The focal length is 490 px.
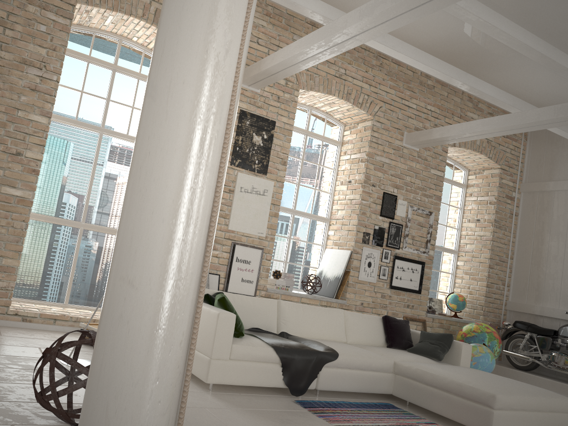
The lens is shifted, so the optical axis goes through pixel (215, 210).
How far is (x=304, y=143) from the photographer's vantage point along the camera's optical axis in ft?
26.2

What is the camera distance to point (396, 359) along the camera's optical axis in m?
5.10

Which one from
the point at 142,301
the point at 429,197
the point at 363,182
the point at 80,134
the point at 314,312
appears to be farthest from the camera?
the point at 429,197

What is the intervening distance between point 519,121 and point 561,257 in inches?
142

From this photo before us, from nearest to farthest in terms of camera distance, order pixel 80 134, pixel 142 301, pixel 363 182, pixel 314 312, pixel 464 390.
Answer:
pixel 142 301
pixel 464 390
pixel 314 312
pixel 80 134
pixel 363 182

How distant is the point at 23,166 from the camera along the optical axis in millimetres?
5453

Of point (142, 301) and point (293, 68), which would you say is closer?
point (142, 301)

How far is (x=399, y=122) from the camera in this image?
8.00 meters

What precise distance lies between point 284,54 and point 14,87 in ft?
10.0

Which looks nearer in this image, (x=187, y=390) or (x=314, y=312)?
(x=187, y=390)

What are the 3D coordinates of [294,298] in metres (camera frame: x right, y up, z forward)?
(1.12, -1.26, 7.04)

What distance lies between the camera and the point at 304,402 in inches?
169

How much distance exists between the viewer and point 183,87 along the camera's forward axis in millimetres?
1148

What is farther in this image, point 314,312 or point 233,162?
point 233,162

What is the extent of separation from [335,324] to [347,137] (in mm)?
3665

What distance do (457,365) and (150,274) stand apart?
17.9 ft

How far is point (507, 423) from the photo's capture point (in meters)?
4.14

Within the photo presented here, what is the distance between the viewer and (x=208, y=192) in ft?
3.81

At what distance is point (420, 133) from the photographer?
7.77m

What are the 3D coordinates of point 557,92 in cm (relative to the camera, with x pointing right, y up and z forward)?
(560, 193, 810)

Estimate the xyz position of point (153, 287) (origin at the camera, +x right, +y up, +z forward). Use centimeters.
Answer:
(-14, -17, 110)

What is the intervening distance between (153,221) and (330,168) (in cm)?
744

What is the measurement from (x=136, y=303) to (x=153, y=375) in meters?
0.16
